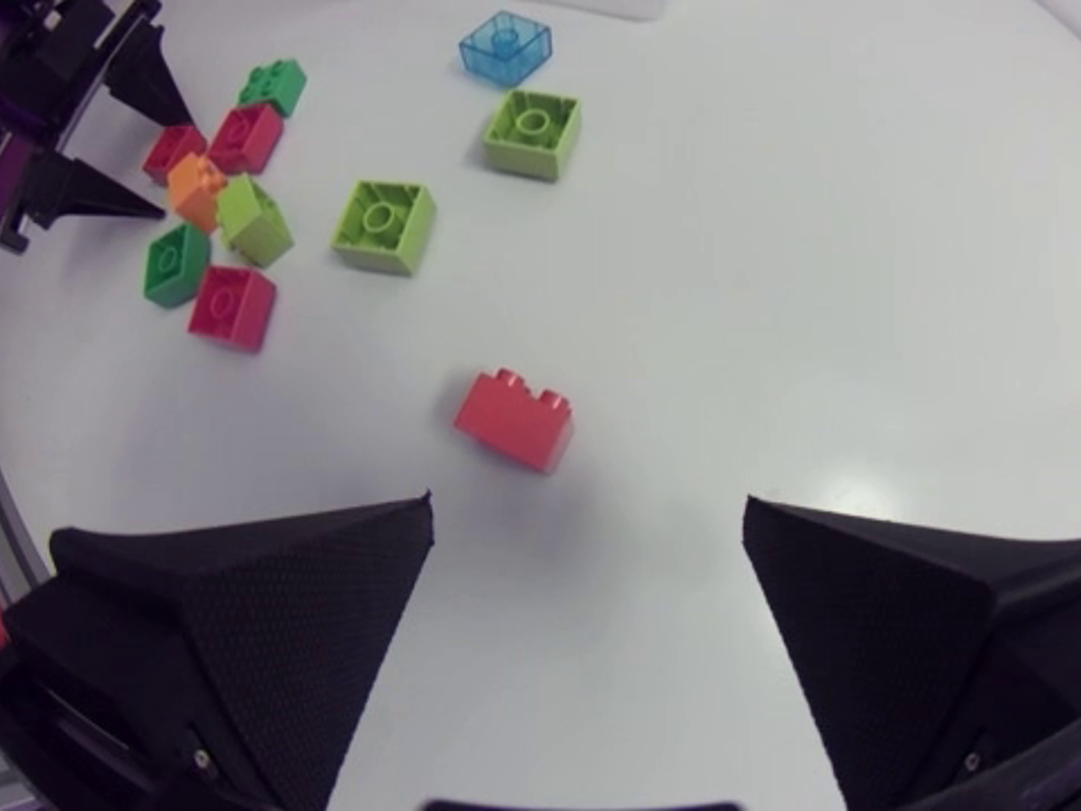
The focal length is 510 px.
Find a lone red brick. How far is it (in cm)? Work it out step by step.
Pixel: (514, 422)
Opposite edges: (467, 394), (566, 443)
Span in pixels = sqrt((566 - 467)**2 + (443 - 394)**2) = 110 px
Real span ~ 3.4 cm
Distance from the camera = focal length * real span / span in pixels = 510 * 3.4 / 110 = 15.8 cm
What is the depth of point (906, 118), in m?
0.22
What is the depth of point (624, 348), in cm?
18.9
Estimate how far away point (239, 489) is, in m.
0.18
